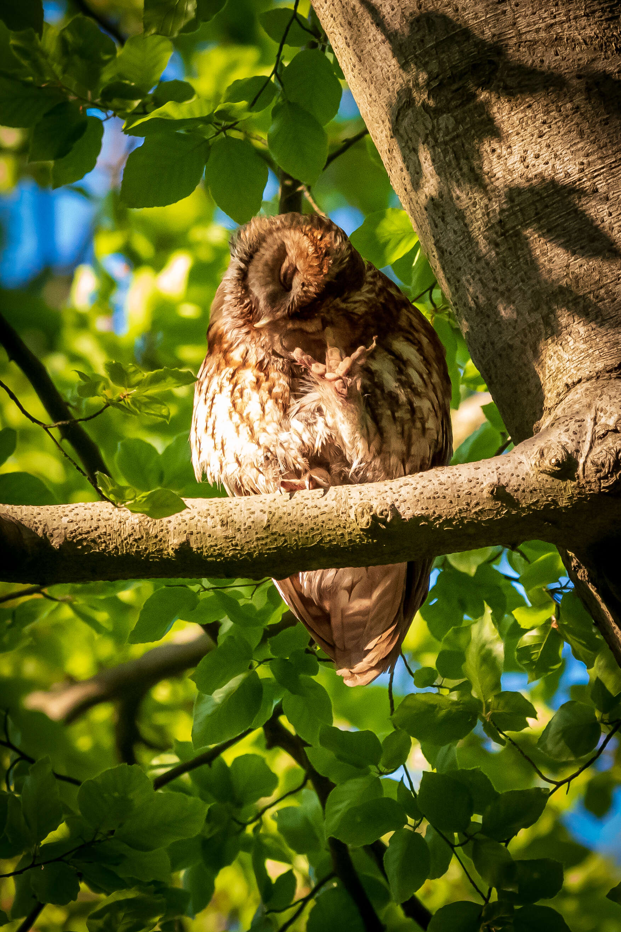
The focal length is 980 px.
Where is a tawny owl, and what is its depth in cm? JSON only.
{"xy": [321, 411], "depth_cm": 79.1}
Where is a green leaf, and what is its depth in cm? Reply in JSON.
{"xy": [484, 659], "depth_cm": 69.4}
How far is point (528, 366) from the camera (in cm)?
66.6
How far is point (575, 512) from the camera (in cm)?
58.1
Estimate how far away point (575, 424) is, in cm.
58.6
